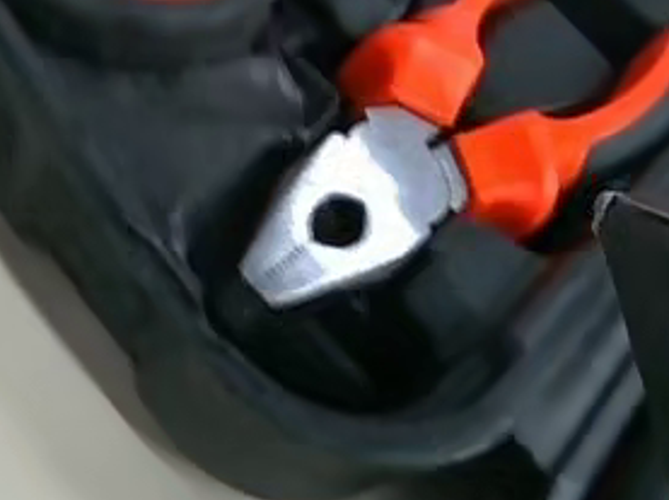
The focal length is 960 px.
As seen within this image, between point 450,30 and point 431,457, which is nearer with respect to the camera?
point 431,457

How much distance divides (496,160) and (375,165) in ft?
0.08

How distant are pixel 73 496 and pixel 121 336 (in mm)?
20

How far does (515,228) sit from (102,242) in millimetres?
72

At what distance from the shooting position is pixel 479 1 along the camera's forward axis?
7.02 inches

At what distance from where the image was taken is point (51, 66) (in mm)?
122

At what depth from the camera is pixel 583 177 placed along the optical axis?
0.567ft

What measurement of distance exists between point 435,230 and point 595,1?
0.10 metres

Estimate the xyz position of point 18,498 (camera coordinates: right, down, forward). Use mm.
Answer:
(-38, 30, 112)

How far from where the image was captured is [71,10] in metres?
0.12

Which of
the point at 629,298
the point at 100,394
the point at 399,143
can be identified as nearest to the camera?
the point at 629,298

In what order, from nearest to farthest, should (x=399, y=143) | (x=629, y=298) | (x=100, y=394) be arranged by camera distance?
(x=629, y=298), (x=100, y=394), (x=399, y=143)

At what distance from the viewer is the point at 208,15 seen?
0.14 meters

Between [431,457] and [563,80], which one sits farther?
[563,80]

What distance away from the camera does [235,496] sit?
12.9cm

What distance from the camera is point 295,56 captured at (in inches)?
6.11

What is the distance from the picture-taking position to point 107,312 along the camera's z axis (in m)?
0.12

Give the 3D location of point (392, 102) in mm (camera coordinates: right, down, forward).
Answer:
(9, -24, 158)

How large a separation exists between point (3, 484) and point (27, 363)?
1.6 cm

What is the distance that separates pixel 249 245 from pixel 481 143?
50 mm

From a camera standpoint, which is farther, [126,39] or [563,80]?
[563,80]

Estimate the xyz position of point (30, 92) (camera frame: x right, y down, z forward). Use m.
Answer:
(-0.039, -0.020, 0.117)

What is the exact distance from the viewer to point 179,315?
114 mm
